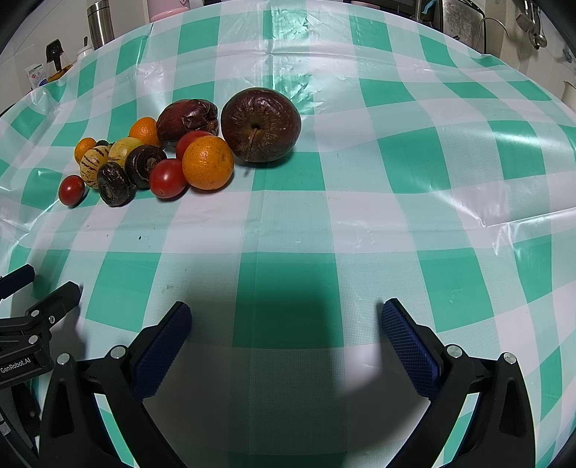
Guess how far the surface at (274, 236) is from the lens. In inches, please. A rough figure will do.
6 in
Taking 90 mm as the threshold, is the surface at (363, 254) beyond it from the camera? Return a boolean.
True
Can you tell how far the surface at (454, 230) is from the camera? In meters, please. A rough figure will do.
0.14 m
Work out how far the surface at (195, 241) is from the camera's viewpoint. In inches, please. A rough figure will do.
6 in
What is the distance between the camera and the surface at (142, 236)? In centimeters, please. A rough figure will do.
14 cm
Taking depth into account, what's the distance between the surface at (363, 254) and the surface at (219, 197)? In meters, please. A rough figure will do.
0.11 m
